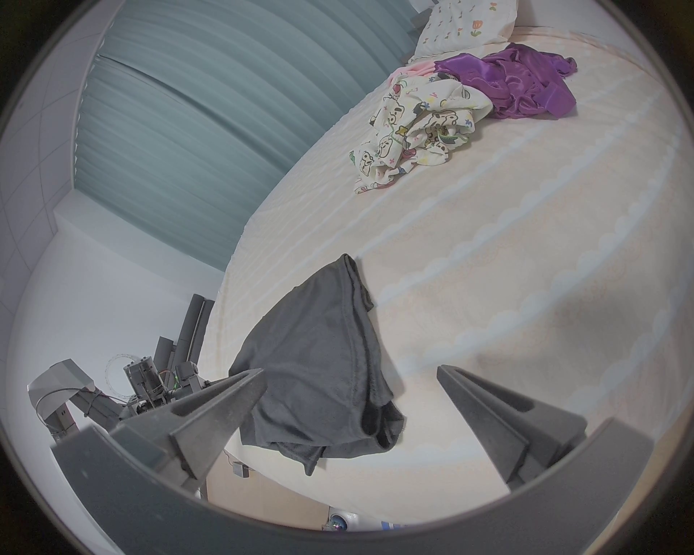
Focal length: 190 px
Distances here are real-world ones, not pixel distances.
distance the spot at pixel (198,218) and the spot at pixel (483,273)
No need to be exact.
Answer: About 238 centimeters.
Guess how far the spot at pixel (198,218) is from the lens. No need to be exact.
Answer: 165 centimeters, roughly.
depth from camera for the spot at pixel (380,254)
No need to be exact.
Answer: Looks like 23 centimeters.
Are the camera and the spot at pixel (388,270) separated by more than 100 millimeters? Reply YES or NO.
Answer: YES
